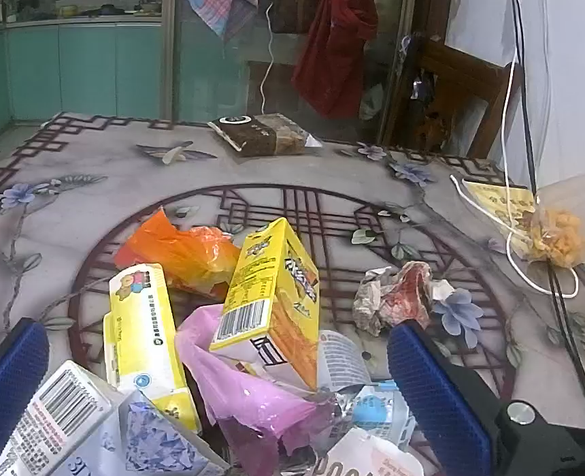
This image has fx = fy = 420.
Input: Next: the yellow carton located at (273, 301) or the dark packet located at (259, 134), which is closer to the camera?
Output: yellow carton
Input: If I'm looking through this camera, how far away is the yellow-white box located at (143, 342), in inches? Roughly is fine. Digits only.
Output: 10
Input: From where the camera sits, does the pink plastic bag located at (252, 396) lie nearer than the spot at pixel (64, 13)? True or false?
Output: True.
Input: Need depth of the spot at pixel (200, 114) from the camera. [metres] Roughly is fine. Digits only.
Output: 1.24
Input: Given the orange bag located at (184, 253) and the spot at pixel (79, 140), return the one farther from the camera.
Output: spot at pixel (79, 140)
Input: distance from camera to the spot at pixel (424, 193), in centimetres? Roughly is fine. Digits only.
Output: 63
